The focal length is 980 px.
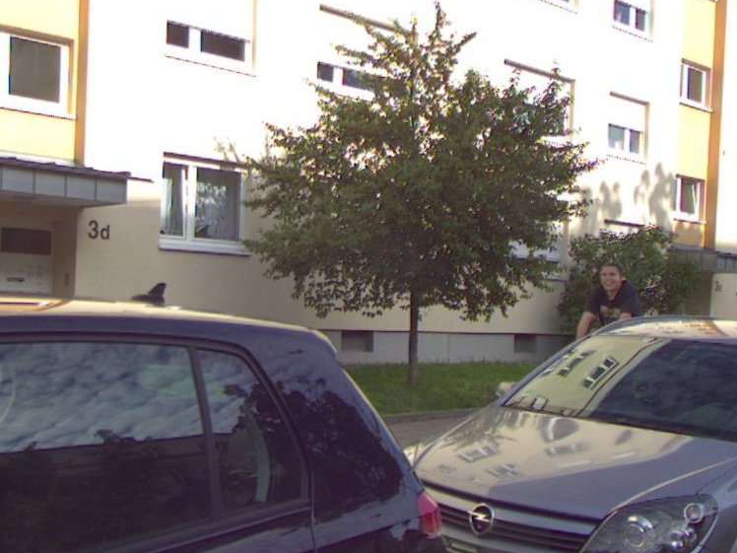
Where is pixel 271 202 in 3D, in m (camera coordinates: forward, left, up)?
(13.79, 1.39, 1.01)

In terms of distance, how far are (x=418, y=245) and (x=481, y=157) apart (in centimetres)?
128

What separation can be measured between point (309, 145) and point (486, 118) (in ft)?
7.96

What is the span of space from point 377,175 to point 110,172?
3517 millimetres

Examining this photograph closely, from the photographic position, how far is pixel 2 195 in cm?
1280

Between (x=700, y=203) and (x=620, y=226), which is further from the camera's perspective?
(x=700, y=203)

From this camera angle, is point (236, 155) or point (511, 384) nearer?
point (511, 384)

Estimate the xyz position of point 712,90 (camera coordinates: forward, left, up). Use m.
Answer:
(26.76, -8.62, 4.52)

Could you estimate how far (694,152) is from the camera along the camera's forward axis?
1021 inches

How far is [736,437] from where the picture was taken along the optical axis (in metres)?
4.56

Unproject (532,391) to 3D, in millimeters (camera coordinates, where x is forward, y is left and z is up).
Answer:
(5610, -891, -623)

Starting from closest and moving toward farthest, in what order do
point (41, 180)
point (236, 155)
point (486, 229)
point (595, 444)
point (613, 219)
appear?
1. point (595, 444)
2. point (41, 180)
3. point (486, 229)
4. point (236, 155)
5. point (613, 219)

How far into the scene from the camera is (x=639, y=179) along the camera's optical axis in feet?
77.5

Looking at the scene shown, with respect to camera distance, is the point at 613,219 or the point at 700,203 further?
the point at 700,203

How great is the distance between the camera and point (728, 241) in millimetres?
26694

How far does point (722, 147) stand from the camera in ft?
87.3

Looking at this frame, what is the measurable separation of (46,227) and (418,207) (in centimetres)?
553

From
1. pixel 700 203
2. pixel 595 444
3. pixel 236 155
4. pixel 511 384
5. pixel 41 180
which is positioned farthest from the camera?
pixel 700 203

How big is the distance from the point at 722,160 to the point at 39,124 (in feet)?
62.3

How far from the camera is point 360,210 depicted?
40.7ft

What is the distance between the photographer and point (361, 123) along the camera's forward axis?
12.5 m

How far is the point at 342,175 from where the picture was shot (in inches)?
537

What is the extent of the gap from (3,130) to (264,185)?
439 cm
